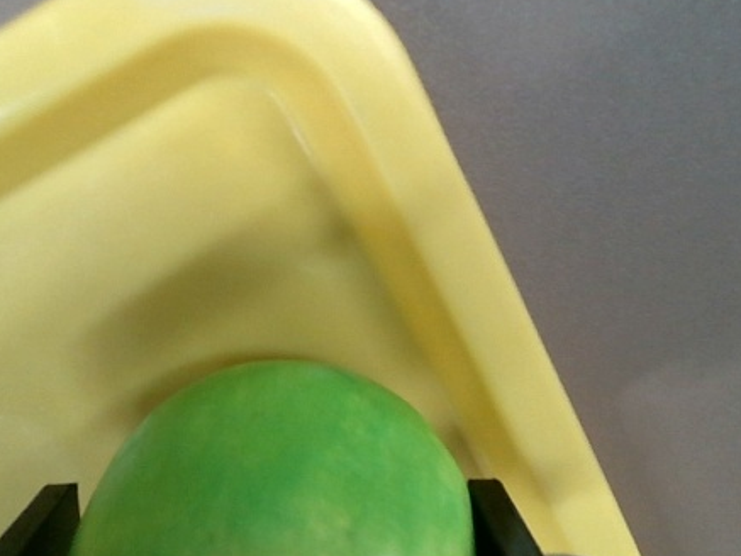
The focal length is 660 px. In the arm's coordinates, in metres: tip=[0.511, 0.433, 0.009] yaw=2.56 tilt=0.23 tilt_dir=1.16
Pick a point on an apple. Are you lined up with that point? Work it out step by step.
Apple: pixel (277, 521)
Where the gripper would land: (275, 462)
Offset right in the image ~ 0.002 m
Offset up in the image ~ 0.037 m (as if seen from straight overhead; perspective puts the point's pixel below the landing spot)
Image right, in the arm's axes = (cos(yaw), sin(yaw)) = (cos(2.56), sin(2.56)) = (-0.836, 0.549)
Image up, in the arm's axes = (-sin(yaw), cos(yaw)) = (-0.549, -0.836)
Move = offset right * image right + offset up * image up = 0.002 * (-0.836, 0.549) + 0.037 * (-0.549, -0.836) = (-0.022, -0.030) m
Goal = tip + move = (0.511, 0.433) + (-0.022, -0.030) = (0.489, 0.403) m
Length of the move = sqrt((-0.022)**2 + (-0.030)**2) = 0.037 m
Lined up (within 0.02 m)? 0.037 >= 0.02, so no
